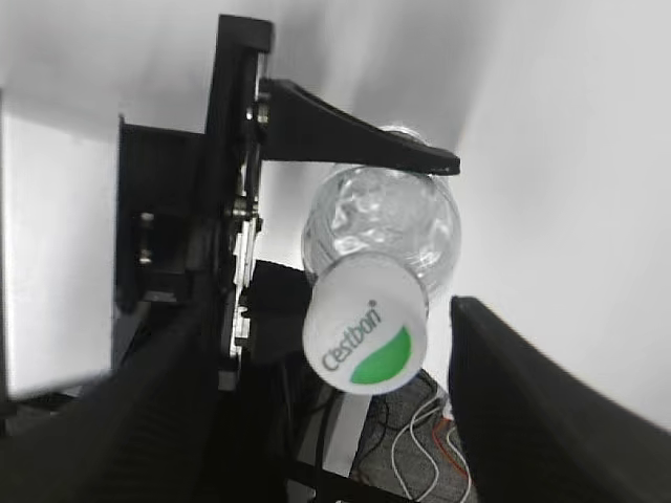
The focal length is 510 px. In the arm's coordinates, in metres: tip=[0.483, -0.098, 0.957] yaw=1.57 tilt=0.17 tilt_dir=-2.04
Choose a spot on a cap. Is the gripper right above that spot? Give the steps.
Cap: at (367, 328)
Where the gripper would land: (334, 334)
Offset right in the picture ≈ 0.008 m
Offset up in the picture ≈ 0.002 m
Picture right, in the arm's axes = (cos(yaw), sin(yaw)) = (cos(1.57), sin(1.57)) = (0.001, 1.000)
Picture up, in the arm's axes = (-sin(yaw), cos(yaw)) = (-1.000, 0.001)
Move = offset right × picture right + offset up × picture up = 0.008 × (0.001, 1.000) + 0.002 × (-1.000, 0.001) = (-0.002, 0.008) m
New position = tip + move = (0.483, -0.098) + (-0.002, 0.008) = (0.481, -0.090) m
Length of the move = √((-0.002)² + 0.008²) = 0.008 m
Lined up (within 0.02 m)? 0.008 < 0.02, so yes
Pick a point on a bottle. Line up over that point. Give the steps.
Bottle: at (383, 224)
Where the gripper would land: (334, 334)
Offset right in the picture ≈ 0.009 m
Offset up in the picture ≈ 0.006 m
Picture right, in the arm's axes = (cos(yaw), sin(yaw)) = (cos(1.57), sin(1.57)) = (0.001, 1.000)
Picture up, in the arm's axes = (-sin(yaw), cos(yaw)) = (-1.000, 0.001)
Move = offset right × picture right + offset up × picture up = 0.009 × (0.001, 1.000) + 0.006 × (-1.000, 0.001) = (-0.006, 0.009) m
New position = tip + move = (0.483, -0.098) + (-0.006, 0.009) = (0.477, -0.089) m
Length of the move = √((-0.006)² + 0.009²) = 0.011 m
Lined up before moving (within 0.02 m)? 0.011 < 0.02, so yes
